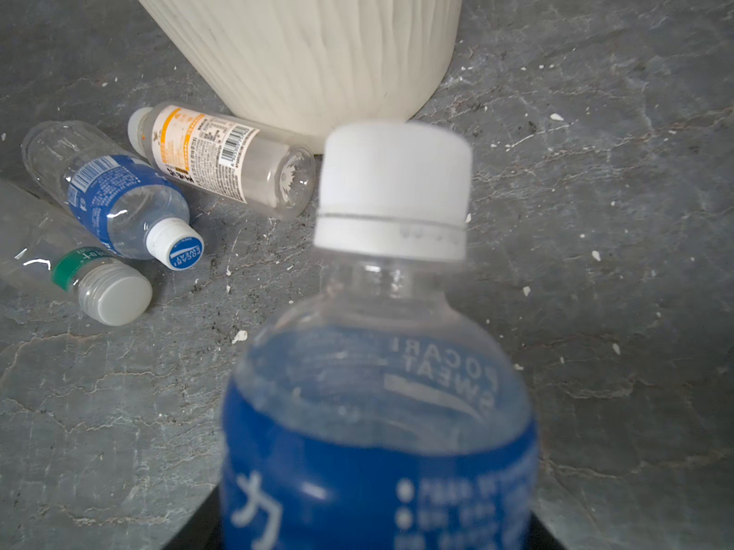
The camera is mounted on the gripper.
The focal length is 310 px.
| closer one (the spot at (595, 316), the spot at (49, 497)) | the spot at (595, 316) |
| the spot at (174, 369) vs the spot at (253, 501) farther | the spot at (174, 369) |
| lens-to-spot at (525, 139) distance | 0.235 metres |
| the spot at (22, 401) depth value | 0.253 metres |
